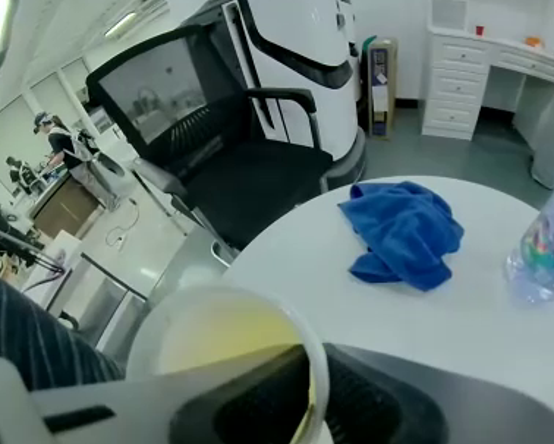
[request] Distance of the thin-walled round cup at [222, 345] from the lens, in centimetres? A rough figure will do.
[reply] Approx. 13 centimetres.
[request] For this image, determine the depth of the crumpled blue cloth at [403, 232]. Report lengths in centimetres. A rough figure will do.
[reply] Approx. 18 centimetres.
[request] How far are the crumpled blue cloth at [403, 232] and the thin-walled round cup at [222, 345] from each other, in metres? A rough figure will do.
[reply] Approx. 0.17 metres.
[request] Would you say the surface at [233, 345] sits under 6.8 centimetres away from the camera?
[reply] No.
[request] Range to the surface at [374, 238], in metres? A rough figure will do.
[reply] Approx. 0.20 metres.
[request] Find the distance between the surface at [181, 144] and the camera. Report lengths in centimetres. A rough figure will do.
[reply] Approx. 78 centimetres.
